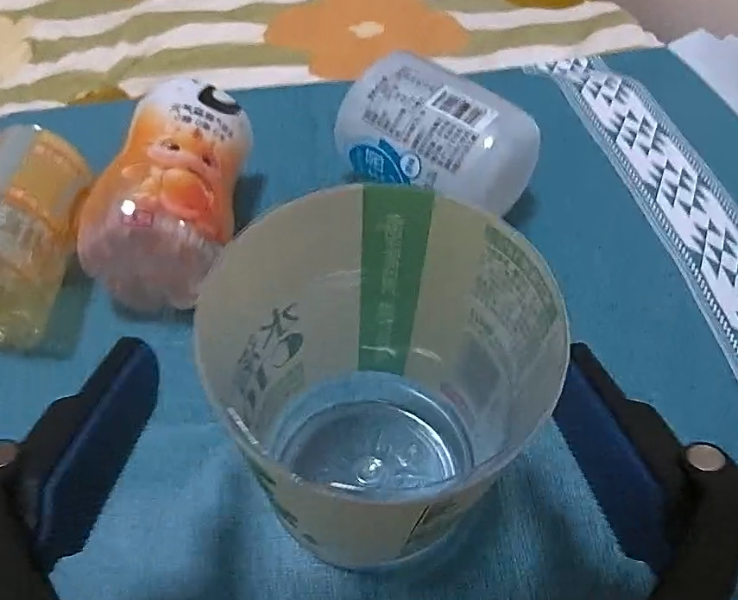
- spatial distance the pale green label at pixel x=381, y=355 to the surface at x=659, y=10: 106.7 centimetres.
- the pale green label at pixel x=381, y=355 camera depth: 15.7 centimetres.
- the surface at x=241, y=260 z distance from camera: 9.8 centimetres.
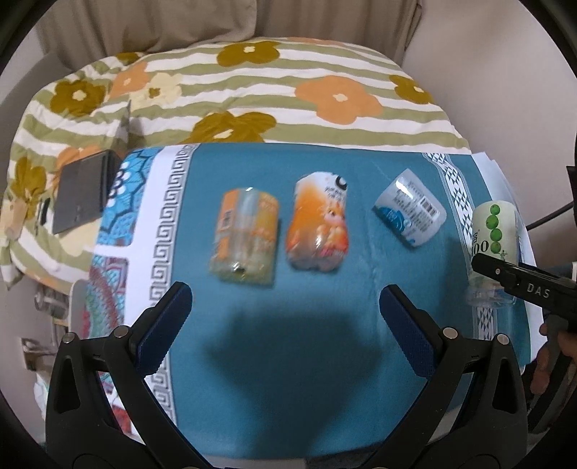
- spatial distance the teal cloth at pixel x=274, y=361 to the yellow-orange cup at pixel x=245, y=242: 12.6 centimetres.
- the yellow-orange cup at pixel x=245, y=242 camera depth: 18.4 centimetres.
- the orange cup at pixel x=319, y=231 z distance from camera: 19.0 centimetres.
